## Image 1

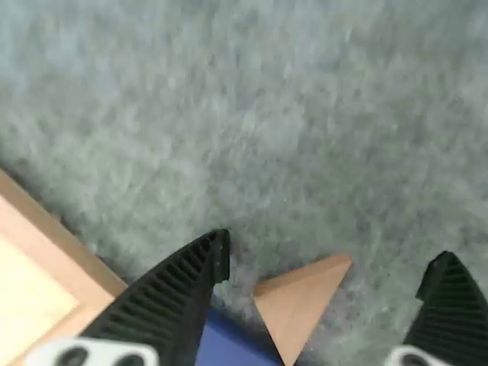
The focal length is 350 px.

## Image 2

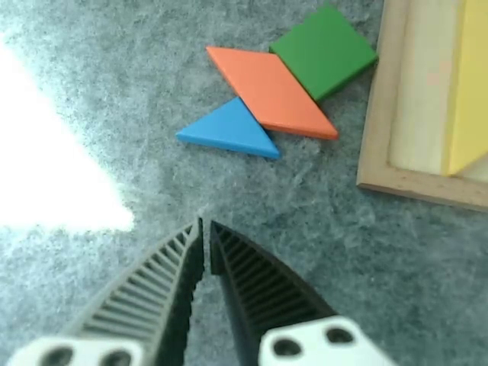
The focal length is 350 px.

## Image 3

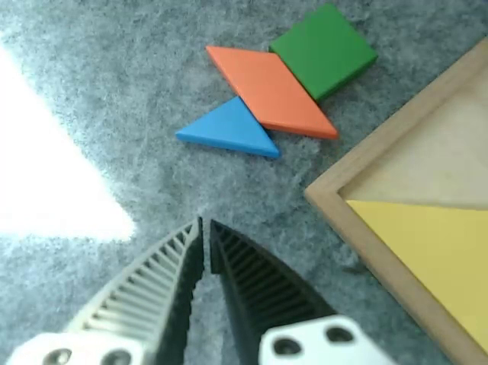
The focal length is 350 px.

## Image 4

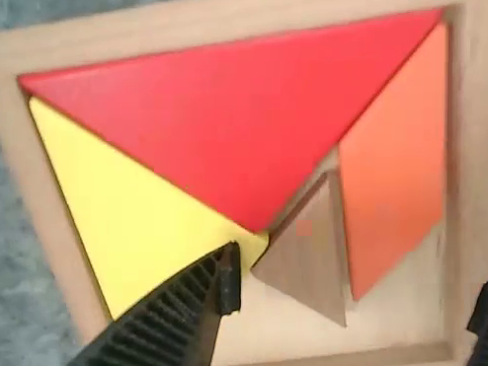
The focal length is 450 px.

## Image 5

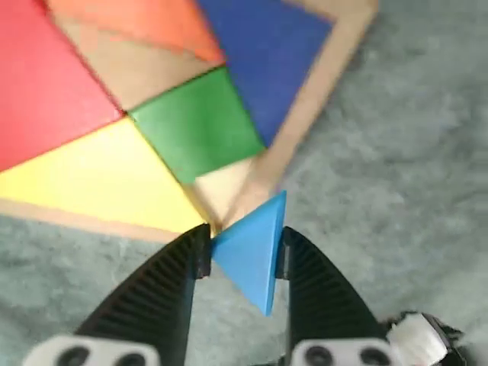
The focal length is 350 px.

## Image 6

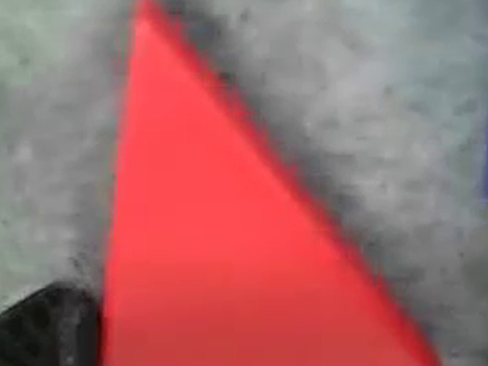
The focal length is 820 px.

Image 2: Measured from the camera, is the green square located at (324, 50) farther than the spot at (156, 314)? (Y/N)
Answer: Y
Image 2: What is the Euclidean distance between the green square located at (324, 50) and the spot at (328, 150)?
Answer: ~42 millimetres
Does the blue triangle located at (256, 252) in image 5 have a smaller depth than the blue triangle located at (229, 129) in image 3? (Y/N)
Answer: Y
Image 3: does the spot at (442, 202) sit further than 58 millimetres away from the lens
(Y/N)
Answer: Y
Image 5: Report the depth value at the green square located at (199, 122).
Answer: ~125 millimetres
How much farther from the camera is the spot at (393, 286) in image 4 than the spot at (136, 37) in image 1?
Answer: 37 millimetres
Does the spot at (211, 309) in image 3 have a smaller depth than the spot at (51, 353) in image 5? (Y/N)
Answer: N
